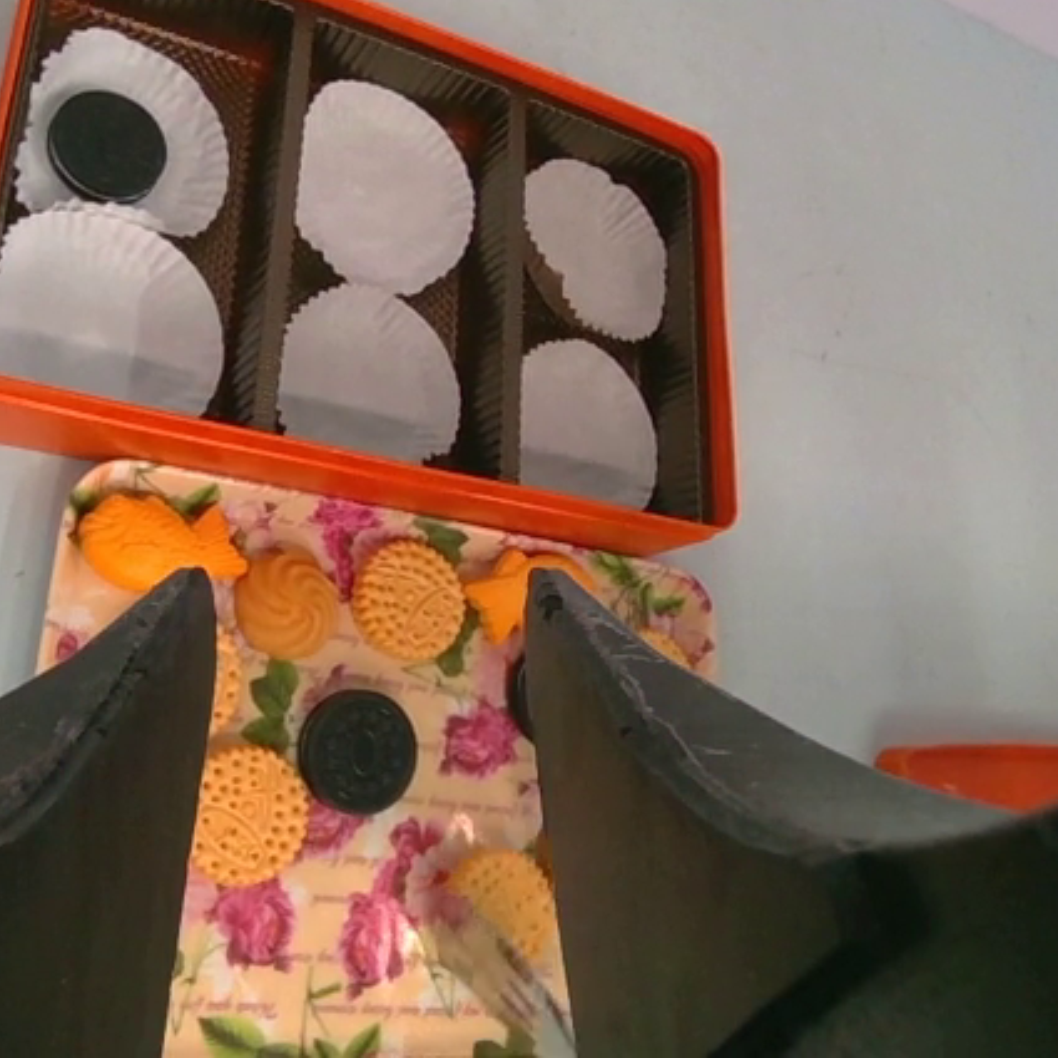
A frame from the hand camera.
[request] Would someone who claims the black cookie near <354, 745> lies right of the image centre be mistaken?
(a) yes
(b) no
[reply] a
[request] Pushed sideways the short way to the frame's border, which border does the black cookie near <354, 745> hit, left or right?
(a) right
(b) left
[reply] b
